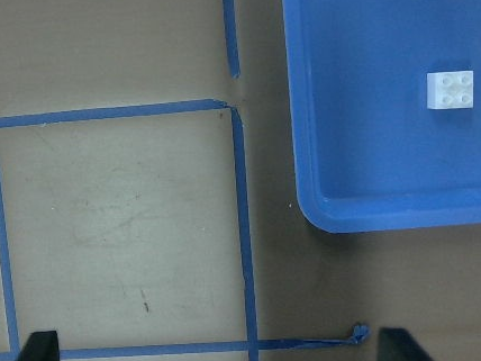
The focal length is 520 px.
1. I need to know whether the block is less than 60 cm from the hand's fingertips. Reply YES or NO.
YES
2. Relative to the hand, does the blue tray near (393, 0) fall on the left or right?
right
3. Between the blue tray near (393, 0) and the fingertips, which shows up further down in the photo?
the fingertips
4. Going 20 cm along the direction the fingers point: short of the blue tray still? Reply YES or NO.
YES
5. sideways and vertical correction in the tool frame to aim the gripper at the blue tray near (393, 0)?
18.1 cm right, 15.8 cm up
